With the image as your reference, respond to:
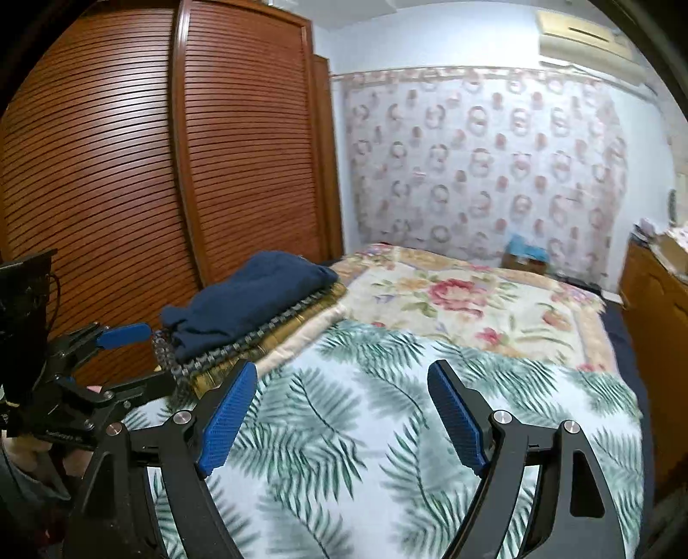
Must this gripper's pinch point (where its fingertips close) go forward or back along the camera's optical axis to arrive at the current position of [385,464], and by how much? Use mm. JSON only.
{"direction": "forward", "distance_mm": 56}

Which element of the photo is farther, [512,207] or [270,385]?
[512,207]

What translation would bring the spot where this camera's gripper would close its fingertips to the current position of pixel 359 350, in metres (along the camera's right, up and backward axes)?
(0.017, -0.031, -0.191)

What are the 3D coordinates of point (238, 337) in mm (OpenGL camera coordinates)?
(-125, -51, -299)

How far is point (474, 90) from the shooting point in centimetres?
127.4

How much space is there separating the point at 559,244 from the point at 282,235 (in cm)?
174.6

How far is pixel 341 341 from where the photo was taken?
33.9cm

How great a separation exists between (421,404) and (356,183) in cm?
212.5

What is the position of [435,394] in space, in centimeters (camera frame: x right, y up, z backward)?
(4.0, -4.4, -10.8)

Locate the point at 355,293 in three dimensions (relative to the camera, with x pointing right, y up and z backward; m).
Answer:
(0.040, 0.005, -1.006)

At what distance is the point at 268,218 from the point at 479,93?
63.72 inches

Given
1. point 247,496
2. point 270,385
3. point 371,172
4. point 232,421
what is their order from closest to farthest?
point 232,421 → point 247,496 → point 270,385 → point 371,172

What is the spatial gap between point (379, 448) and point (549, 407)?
0.179 m

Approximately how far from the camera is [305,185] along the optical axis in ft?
3.774

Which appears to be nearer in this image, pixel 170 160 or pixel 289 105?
pixel 170 160

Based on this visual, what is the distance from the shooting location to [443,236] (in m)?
1.879

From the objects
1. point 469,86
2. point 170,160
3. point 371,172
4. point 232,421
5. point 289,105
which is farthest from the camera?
point 371,172

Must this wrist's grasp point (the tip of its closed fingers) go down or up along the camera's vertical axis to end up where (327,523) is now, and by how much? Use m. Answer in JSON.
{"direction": "down", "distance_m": 0.128}

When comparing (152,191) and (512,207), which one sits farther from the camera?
(512,207)

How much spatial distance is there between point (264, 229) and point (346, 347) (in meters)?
0.821

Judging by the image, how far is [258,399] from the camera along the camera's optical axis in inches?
10.13

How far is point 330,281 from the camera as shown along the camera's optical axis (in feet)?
1.320

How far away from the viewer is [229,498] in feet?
0.508

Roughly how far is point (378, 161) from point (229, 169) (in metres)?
1.425

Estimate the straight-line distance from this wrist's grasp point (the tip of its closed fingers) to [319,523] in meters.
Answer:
0.130

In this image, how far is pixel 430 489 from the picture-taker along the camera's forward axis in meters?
0.158

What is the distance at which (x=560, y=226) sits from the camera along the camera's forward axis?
133.9 centimetres
